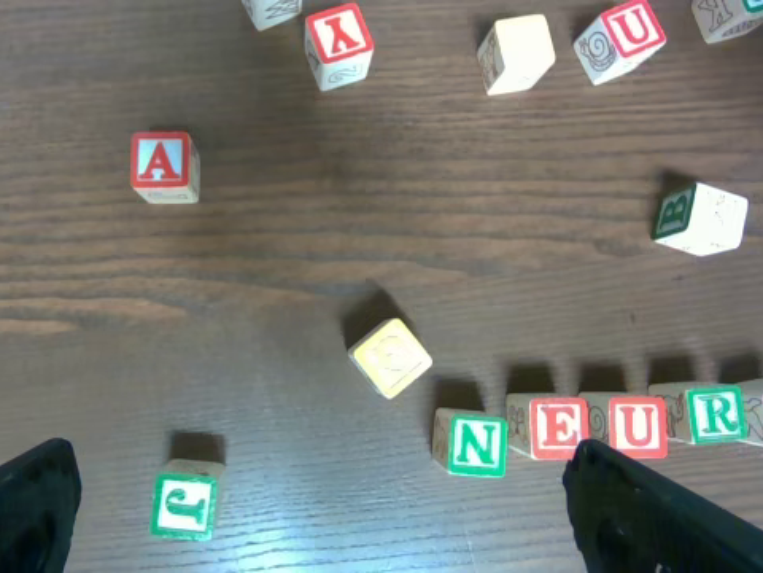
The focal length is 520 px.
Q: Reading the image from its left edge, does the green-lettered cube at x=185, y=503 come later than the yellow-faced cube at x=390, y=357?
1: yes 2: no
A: 2
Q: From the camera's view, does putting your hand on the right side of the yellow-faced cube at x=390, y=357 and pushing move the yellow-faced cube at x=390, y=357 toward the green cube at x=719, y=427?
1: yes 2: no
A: 2
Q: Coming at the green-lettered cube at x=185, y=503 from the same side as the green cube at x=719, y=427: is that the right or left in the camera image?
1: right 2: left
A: 1
